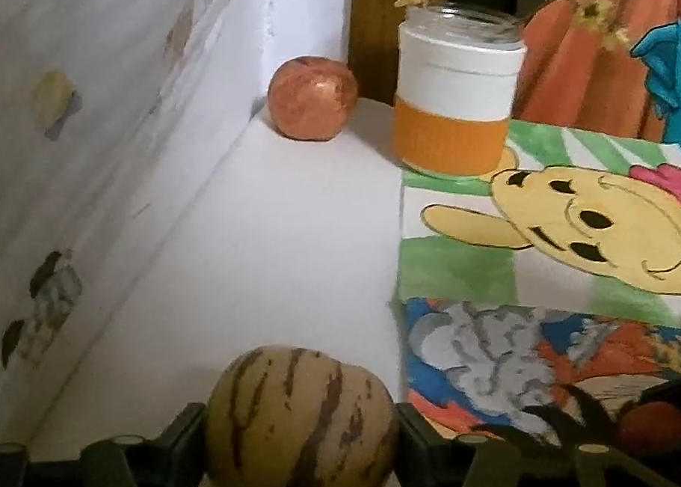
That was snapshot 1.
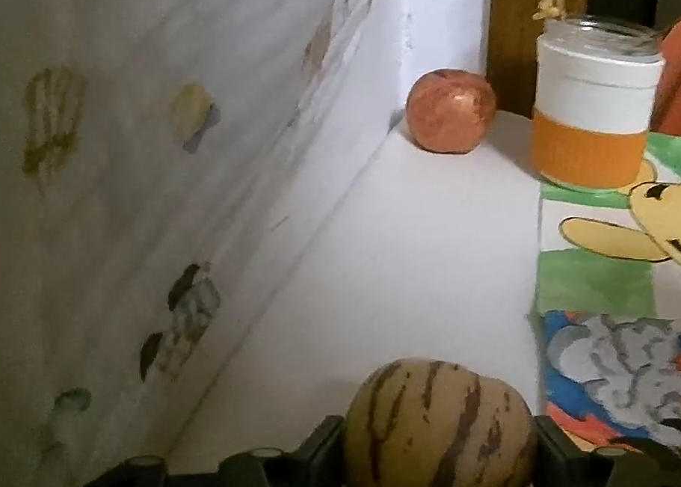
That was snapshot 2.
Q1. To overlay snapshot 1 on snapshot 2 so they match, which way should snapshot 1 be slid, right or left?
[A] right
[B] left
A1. [A] right

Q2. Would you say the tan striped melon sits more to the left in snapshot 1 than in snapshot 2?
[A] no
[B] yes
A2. [B] yes

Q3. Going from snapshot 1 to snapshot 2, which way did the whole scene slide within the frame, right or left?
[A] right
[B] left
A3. [A] right

